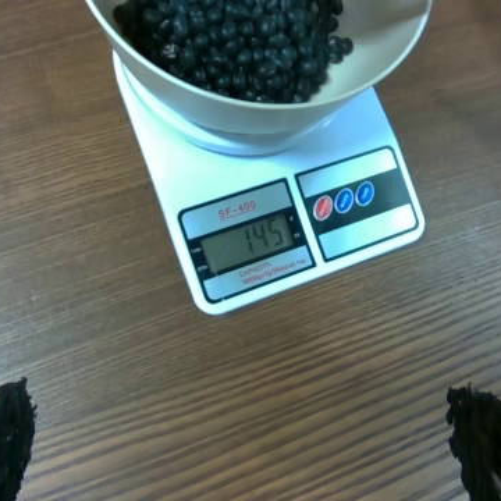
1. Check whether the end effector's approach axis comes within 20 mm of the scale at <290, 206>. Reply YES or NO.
NO
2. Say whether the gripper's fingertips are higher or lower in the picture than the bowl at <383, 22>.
In the picture, the gripper's fingertips appear lower than the bowl at <383, 22>.
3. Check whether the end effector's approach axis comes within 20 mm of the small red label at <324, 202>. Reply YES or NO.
NO
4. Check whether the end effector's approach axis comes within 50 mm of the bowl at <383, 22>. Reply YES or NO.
NO
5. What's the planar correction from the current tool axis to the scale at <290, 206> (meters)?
Go 0.022 m right and 0.021 m down.
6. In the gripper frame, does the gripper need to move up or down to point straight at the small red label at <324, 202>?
It's down.
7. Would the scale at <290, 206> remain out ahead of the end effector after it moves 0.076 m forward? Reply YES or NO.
YES
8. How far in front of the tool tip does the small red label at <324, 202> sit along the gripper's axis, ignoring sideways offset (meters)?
0.186 m from the fingertips.
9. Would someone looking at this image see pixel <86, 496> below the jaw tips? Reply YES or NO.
YES.
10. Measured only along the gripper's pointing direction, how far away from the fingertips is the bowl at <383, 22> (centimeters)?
20.2 cm ahead.
